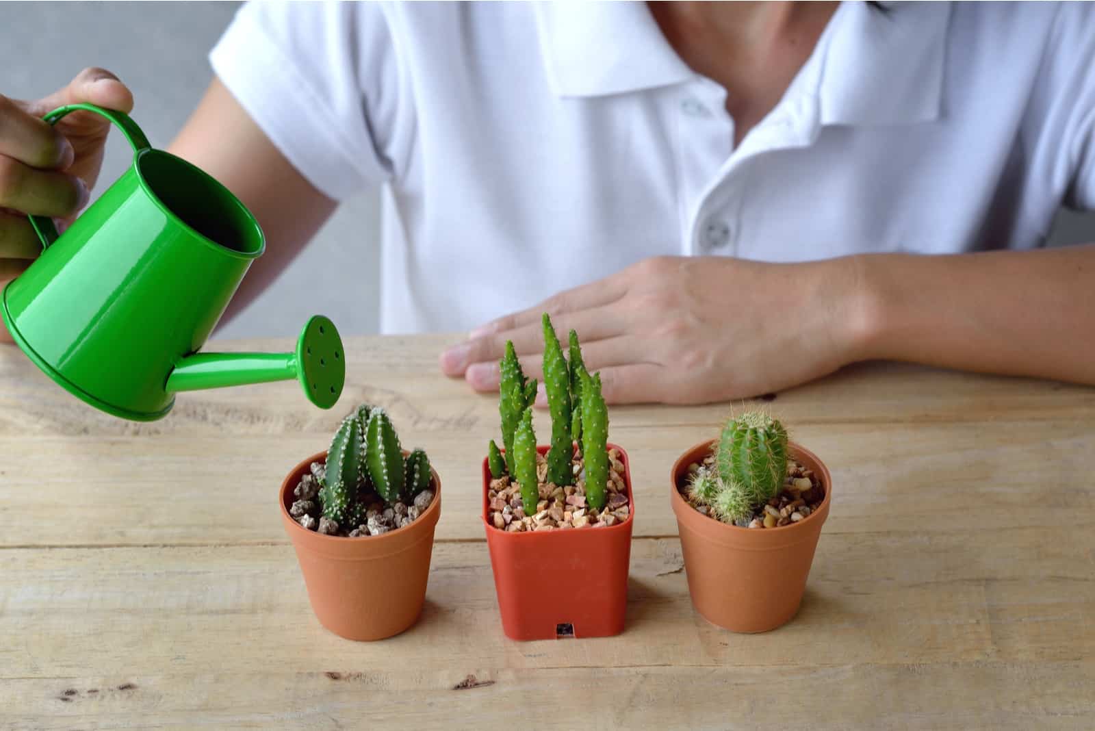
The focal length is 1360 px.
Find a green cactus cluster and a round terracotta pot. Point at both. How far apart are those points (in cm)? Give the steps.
Green cactus cluster: at (567, 422), depth ≈ 48.1 cm
Round terracotta pot: at (747, 556), depth ≈ 47.4 cm
Difference in the image plane ≈ 7.8 cm
Depth difference = 48.1 − 47.4 = 0.7 cm
Straight-line distance = √(difference in the image plane² + depth difference²) = √(7.8² + 0.7²) = 7.8 cm
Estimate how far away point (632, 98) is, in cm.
70.9
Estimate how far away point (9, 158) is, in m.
0.51
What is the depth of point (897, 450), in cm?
58.2
